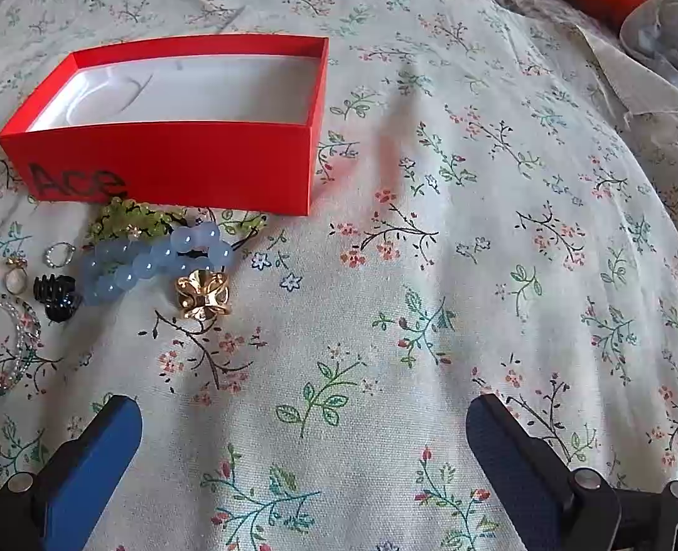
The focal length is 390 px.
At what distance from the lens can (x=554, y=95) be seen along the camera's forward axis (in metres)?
0.342

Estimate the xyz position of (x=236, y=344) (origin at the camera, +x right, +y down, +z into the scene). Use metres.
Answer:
(-0.044, 0.030, 0.161)

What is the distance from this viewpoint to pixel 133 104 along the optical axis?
0.188 m

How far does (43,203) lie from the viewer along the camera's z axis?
190 mm

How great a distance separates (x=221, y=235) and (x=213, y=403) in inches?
3.42

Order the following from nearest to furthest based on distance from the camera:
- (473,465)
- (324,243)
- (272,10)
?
(473,465), (324,243), (272,10)

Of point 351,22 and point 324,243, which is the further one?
point 351,22

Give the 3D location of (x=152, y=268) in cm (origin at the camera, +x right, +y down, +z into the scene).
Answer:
(-8.5, -0.3, 16.2)

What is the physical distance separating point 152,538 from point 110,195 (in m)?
0.177

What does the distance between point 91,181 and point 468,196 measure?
222 mm

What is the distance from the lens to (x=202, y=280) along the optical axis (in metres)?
0.167

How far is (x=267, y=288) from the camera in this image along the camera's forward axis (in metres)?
0.179

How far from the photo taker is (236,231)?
19.3 centimetres

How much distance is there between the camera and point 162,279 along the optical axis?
0.168 meters

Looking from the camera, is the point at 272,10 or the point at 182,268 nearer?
the point at 182,268

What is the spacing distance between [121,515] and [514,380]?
0.605 feet

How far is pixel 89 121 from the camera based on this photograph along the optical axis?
0.181 metres
